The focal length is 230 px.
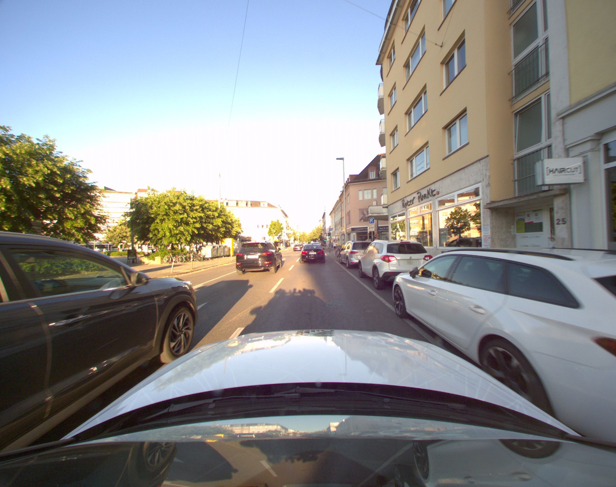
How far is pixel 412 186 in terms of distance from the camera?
14652 millimetres

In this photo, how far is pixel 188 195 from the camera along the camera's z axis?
907 inches

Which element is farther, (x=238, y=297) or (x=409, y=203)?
(x=409, y=203)

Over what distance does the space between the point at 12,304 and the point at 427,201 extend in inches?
569

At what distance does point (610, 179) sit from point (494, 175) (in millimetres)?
3075

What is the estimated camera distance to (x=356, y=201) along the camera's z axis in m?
38.1

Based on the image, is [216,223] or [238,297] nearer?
[238,297]

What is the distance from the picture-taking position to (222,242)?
30562 mm

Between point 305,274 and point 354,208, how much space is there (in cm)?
2894

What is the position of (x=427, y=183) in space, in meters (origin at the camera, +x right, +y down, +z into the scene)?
(6.40, -3.19, 12.81)

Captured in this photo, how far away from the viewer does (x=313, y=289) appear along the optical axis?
25.0ft

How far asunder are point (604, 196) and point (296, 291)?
8.01 meters

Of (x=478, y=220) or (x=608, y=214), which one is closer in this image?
(x=608, y=214)

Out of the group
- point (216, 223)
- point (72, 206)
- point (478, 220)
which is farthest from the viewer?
point (216, 223)

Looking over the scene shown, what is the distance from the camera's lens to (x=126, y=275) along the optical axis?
7.99 ft

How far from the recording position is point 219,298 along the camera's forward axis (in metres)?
6.56

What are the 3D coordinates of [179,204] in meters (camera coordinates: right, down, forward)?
(-12.81, -3.61, 22.15)

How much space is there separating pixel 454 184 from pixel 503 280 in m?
9.76

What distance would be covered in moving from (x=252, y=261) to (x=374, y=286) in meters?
5.95

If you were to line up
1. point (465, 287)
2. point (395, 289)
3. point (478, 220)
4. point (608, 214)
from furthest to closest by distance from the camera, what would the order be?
point (478, 220), point (608, 214), point (395, 289), point (465, 287)

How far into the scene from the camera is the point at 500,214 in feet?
27.4

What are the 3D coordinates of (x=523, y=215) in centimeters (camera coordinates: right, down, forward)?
(733, -90, 799)

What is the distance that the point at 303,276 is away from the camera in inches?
407
